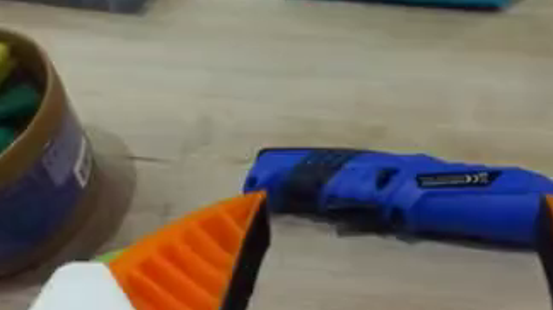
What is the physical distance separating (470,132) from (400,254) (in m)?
0.109

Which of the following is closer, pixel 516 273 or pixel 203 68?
pixel 516 273

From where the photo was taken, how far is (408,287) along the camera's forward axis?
1.024ft

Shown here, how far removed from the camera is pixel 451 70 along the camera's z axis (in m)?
0.418

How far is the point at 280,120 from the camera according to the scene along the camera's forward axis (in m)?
0.414

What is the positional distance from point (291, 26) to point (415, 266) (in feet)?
0.721

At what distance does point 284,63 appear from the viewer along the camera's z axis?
0.443 meters

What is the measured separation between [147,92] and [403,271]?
219mm

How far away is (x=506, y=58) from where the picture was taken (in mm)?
415

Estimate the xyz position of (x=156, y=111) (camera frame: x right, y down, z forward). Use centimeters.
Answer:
(-7.7, -2.8, 43.1)

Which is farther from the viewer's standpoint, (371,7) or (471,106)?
(371,7)

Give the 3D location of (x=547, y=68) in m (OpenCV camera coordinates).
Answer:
(0.182, -0.059, 0.401)

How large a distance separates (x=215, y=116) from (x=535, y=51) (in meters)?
0.222

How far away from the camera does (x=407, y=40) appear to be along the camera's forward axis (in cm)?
44.1

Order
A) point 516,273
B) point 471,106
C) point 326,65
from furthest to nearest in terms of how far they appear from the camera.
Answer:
point 326,65
point 471,106
point 516,273

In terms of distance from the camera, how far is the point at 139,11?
0.480 m

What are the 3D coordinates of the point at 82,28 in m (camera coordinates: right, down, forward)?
(-0.135, -0.091, 0.480)

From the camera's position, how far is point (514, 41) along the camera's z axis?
0.423 meters

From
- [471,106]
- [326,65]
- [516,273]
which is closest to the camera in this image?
[516,273]

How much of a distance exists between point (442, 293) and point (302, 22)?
9.36 inches

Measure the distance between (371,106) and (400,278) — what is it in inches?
5.28

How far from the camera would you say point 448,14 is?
446mm

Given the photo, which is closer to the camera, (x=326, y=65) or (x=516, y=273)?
(x=516, y=273)
